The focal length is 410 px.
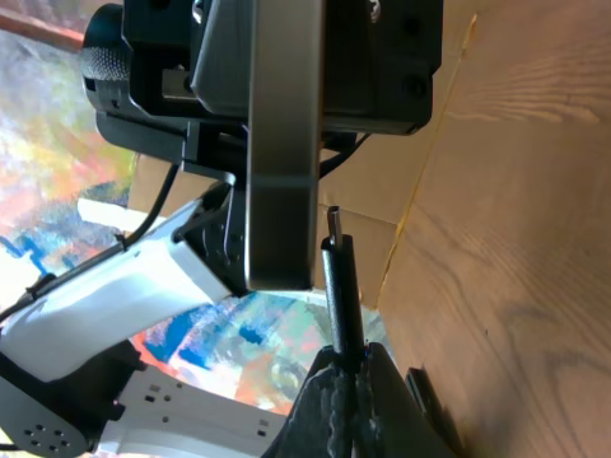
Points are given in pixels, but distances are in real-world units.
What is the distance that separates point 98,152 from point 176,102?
847mm

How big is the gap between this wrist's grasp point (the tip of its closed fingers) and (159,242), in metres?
0.208

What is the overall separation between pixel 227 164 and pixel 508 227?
0.377 meters

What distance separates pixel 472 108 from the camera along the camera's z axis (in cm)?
69.1

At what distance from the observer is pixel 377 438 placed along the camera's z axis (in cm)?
6.0

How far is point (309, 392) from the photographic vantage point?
7.6 centimetres

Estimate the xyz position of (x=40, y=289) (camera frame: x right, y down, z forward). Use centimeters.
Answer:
(-21.1, 4.8, 34.8)

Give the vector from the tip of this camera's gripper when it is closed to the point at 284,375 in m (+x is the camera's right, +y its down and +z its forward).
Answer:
(-0.058, 0.333, 0.947)

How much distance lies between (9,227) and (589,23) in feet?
3.616

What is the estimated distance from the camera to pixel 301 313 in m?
0.995

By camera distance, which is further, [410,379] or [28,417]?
[410,379]

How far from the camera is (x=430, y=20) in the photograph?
0.419 ft

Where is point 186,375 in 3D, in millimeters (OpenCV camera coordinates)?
(-288, 360, 1039)

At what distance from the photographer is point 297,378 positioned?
1.044 metres

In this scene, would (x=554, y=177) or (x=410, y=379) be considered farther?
(x=410, y=379)

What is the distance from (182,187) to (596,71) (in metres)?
0.754

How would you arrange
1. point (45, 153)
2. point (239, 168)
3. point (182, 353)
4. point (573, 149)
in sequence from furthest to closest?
point (182, 353) → point (45, 153) → point (573, 149) → point (239, 168)

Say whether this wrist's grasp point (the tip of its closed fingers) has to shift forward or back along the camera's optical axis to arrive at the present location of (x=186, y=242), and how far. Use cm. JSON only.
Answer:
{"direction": "forward", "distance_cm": 16.7}

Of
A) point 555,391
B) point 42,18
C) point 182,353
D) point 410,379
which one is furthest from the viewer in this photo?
point 182,353

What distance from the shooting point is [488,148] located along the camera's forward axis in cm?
59.0

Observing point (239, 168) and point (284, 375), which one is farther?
point (284, 375)

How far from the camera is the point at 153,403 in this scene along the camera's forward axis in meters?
0.380

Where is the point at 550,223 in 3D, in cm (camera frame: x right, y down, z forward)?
(24.8, -0.6, 39.6)

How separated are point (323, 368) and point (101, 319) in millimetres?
275

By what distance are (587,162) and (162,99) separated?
38.1 centimetres

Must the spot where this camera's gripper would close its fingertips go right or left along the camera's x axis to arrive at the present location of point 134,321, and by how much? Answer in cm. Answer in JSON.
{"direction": "left", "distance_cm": 13.1}

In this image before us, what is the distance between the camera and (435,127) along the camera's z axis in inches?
34.20
